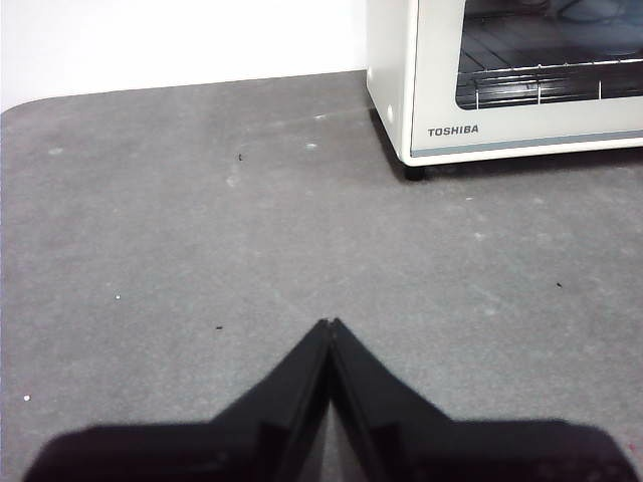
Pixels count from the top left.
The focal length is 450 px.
1. Along the line the hand is pointing, how far ahead of the fingertips does the oven seen at (502,75) lie?
0.262 m
2. up or down in the cam view to aim at the oven seen at (502,75)
Up
3. need to line the fingers up with the oven seen at (502,75), which way, left or right?
Right
